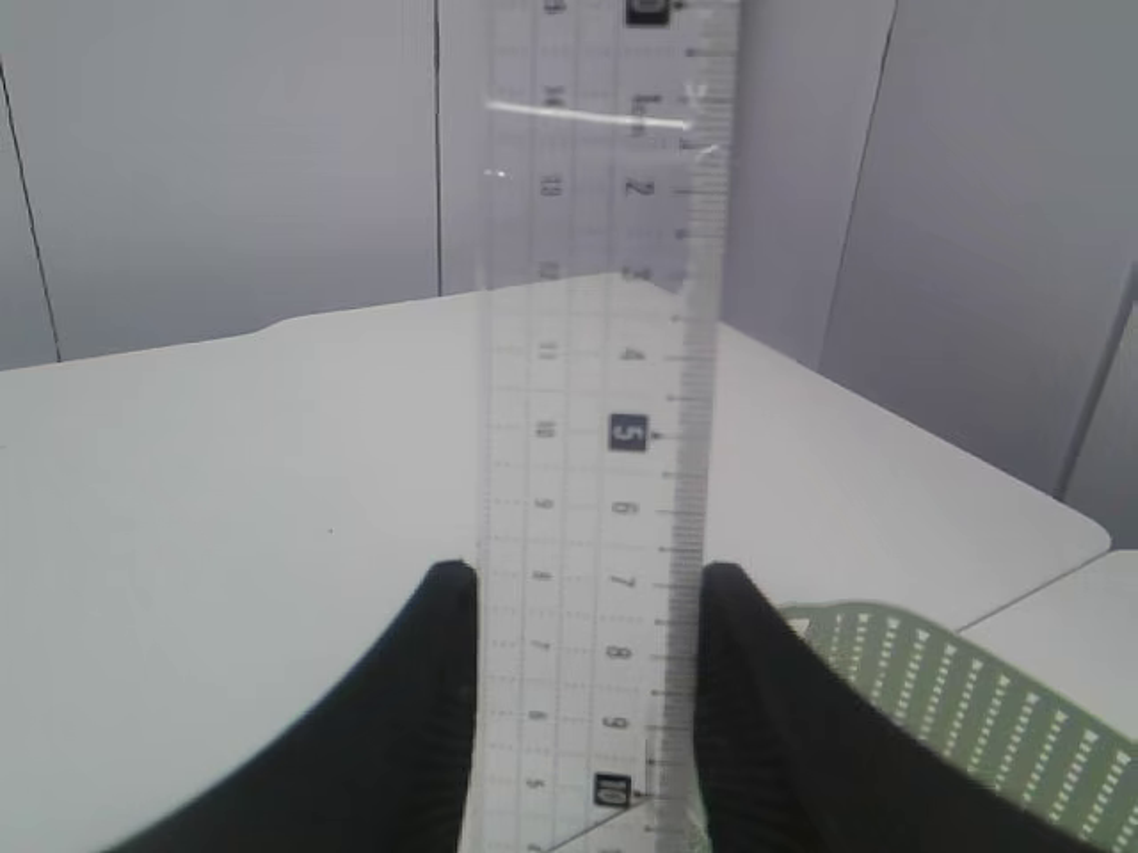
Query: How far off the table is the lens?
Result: 0.33 m.
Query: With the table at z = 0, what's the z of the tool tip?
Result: 0.25 m.
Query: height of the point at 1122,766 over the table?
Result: 0.08 m.
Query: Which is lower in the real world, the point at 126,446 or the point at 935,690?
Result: The point at 126,446.
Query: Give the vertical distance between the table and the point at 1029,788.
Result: 0.05 m.
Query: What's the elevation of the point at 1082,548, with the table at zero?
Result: 0.00 m.
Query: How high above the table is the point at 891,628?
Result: 0.08 m.
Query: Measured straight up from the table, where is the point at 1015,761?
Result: 0.06 m.
